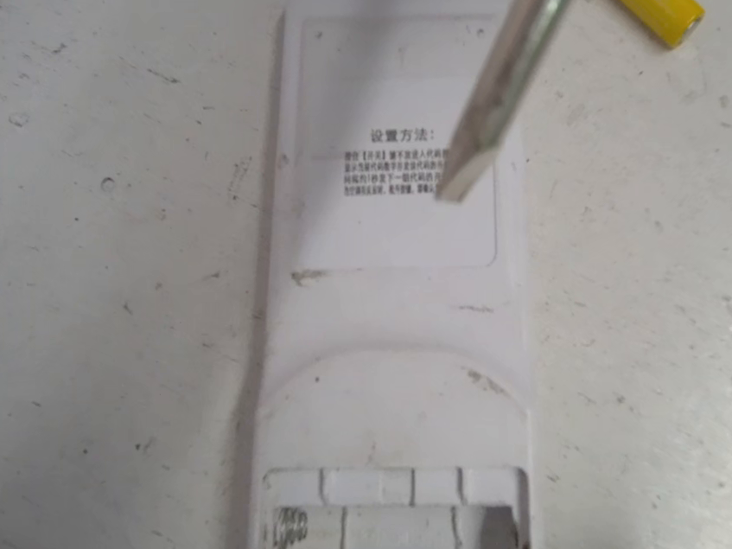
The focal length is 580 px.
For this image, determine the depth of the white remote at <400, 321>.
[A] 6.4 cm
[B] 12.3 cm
B

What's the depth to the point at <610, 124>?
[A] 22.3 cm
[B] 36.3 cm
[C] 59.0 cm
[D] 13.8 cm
D

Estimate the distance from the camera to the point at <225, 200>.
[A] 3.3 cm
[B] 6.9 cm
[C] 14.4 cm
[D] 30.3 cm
C

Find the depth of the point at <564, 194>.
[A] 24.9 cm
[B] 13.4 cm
B

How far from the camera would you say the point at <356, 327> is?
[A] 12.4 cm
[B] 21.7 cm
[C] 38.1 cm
A

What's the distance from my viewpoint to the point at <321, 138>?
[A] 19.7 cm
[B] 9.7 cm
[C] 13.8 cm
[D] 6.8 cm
C

